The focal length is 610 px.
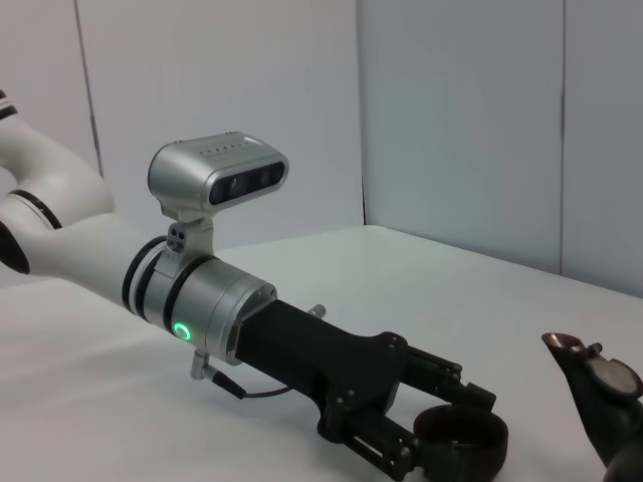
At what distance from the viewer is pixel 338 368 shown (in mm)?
336

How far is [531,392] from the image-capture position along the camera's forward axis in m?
0.431

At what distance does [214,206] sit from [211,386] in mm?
179

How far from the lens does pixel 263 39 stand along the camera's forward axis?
0.856 m

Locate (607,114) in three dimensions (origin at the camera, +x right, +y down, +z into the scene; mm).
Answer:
(273, -125, 601)

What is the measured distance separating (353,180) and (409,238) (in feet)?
0.476

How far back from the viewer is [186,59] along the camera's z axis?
813 mm

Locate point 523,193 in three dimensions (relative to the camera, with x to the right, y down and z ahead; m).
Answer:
(0.228, -0.057, 0.712)

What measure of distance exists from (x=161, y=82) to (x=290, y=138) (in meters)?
0.200

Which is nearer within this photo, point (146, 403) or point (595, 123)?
point (146, 403)

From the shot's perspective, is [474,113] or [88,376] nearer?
[88,376]

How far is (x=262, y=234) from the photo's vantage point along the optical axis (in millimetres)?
919

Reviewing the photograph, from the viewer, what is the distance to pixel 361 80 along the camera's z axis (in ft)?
3.085

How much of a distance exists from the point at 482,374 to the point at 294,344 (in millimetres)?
180

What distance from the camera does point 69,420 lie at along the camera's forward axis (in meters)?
0.428

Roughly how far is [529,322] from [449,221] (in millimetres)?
297

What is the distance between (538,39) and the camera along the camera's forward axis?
654 millimetres

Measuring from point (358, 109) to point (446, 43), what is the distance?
0.693 feet

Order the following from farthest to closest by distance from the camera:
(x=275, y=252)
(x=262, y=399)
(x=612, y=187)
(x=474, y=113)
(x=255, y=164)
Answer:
(x=275, y=252) > (x=474, y=113) > (x=612, y=187) > (x=262, y=399) > (x=255, y=164)

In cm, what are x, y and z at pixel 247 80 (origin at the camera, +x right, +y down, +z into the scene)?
(-11.3, -22.7, 85.8)

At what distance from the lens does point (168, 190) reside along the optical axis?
0.347m

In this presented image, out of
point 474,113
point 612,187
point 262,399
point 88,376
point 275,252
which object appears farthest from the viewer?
point 275,252

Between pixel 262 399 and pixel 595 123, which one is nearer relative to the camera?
pixel 262 399
